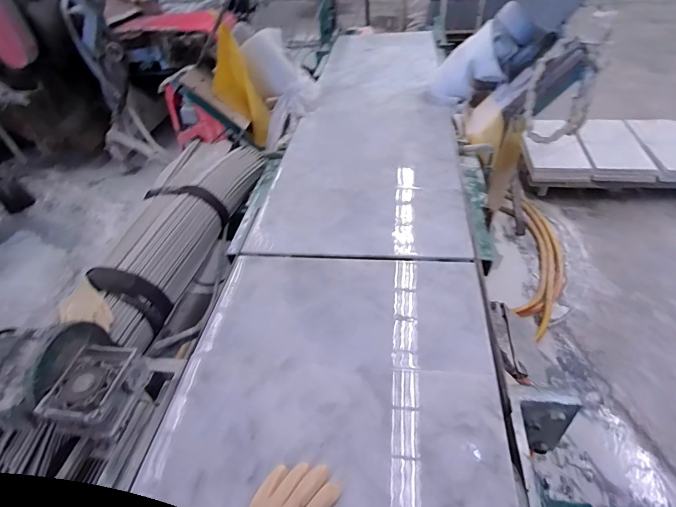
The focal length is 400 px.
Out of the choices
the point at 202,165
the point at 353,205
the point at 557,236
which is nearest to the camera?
the point at 353,205

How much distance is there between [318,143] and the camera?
1418mm

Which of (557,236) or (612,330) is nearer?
(612,330)

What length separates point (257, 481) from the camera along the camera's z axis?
24.10 inches

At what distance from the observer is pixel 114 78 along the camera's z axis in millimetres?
2004

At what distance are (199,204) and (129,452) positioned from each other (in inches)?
28.14

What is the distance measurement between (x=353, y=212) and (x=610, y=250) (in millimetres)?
1516

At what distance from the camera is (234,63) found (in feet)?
4.621

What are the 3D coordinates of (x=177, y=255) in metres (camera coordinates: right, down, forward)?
(-0.450, 0.005, 1.116)

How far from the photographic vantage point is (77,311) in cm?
93.0

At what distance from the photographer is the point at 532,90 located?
1.301 meters

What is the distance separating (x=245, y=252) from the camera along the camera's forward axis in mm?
1019

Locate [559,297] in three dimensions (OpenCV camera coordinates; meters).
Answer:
(0.975, 0.194, 1.730)

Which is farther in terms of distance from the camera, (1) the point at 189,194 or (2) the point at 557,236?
(2) the point at 557,236

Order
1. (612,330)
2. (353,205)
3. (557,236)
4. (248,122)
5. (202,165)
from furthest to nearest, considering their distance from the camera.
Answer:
(557,236) > (612,330) > (248,122) > (202,165) > (353,205)

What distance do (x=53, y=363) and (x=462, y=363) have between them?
2.353 ft

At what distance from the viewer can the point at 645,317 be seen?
65.27 inches

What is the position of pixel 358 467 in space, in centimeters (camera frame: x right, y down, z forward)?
(3.2, 34.0, 62.7)

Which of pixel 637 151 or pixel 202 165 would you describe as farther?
pixel 637 151

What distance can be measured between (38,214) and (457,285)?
6.474ft

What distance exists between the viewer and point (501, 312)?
48.63 inches

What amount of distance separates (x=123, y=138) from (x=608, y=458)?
2458mm

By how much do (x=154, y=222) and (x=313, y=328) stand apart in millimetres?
610
